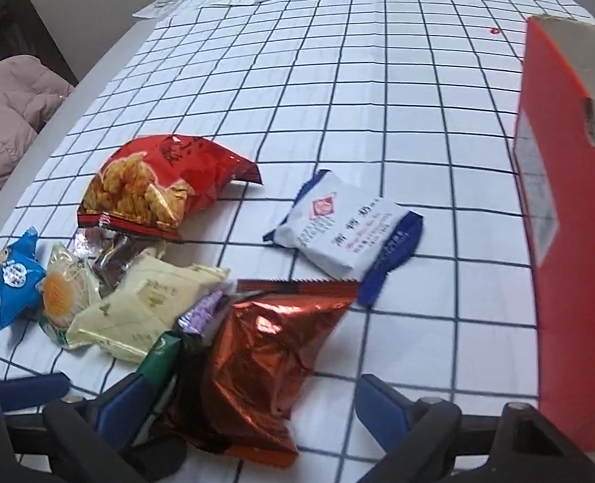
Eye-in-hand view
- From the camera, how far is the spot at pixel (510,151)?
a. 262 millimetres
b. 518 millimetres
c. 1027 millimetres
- a.
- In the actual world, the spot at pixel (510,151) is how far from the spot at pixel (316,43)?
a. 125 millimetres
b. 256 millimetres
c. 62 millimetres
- b.
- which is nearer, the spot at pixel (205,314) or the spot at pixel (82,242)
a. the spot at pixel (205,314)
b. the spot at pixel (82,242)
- a.
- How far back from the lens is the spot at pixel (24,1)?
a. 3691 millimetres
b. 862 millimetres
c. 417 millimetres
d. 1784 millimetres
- d.
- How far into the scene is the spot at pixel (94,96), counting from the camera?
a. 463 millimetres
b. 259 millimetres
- a.
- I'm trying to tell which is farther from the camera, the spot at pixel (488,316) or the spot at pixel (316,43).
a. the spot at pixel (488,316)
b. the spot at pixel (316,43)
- b.
